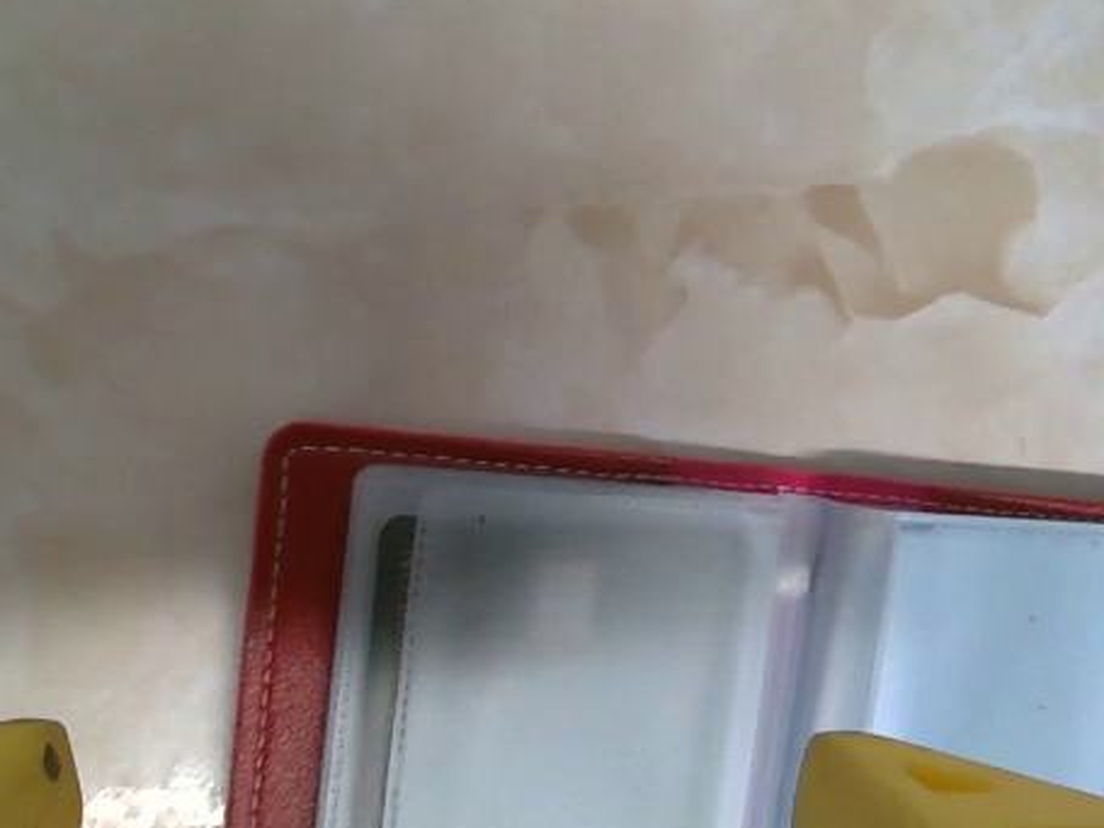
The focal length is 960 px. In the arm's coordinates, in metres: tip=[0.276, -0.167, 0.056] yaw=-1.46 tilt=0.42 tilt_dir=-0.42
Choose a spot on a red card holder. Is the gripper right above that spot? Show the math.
Red card holder: pixel (314, 464)
Spot straight below the gripper: (372, 643)
Error right in the image ~ -0.008 m
Error up in the image ~ 0.026 m
Image right, in the arm's axes = (cos(yaw), sin(yaw)) = (cos(-1.46), sin(-1.46)) = (0.111, -0.994)
Image up, in the arm's axes = (-sin(yaw), cos(yaw)) = (0.994, 0.111)
Move = error right * image right + error up * image up = -0.008 * (0.111, -0.994) + 0.026 * (0.994, 0.111) = (0.025, 0.011) m
New position = tip + move = (0.276, -0.167) + (0.025, 0.011) = (0.301, -0.156) m
Distance to move = sqrt(0.025**2 + 0.011**2) = 0.027 m
Lined up (within 0.02 m)? 0.027 >= 0.02, so no
